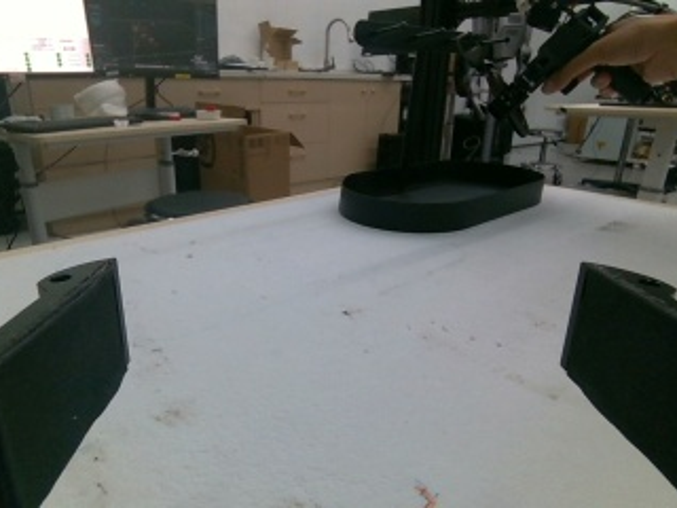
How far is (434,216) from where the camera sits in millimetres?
446

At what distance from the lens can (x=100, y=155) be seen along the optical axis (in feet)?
6.374

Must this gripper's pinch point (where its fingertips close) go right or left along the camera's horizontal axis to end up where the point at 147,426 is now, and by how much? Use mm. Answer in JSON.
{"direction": "left", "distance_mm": 80}

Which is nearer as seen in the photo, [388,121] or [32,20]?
[32,20]

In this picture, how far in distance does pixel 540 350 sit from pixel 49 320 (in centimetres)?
25.0

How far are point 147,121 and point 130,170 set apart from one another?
0.466m

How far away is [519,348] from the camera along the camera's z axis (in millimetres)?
261

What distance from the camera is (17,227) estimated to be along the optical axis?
87.48 inches

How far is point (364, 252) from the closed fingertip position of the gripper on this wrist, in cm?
28.0

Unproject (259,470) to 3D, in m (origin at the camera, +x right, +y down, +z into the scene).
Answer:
(-0.030, 0.081, 0.169)

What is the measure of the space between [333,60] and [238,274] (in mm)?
3511

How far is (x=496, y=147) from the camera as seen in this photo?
3.905 metres

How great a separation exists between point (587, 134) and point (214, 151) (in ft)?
10.336

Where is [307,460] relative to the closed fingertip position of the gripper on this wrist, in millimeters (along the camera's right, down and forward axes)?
(-12, 72, 62)

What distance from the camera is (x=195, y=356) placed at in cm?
23.7

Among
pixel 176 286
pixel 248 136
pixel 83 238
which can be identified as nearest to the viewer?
pixel 176 286

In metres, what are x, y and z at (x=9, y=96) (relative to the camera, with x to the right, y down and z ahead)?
(-1.107, -0.532, 1.445)

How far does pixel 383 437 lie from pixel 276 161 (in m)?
2.322

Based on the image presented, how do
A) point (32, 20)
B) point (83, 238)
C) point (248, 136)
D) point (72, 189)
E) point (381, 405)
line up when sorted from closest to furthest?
point (381, 405)
point (83, 238)
point (32, 20)
point (72, 189)
point (248, 136)

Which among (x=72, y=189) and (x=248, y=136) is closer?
(x=72, y=189)

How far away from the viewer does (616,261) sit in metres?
0.397

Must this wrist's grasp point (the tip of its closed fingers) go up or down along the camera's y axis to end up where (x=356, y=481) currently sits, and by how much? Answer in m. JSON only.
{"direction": "down", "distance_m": 0.076}

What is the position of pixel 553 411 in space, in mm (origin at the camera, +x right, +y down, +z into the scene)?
(95, 70, 212)

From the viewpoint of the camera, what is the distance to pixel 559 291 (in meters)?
0.334

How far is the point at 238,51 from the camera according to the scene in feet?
9.990

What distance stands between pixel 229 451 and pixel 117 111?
175.1 cm
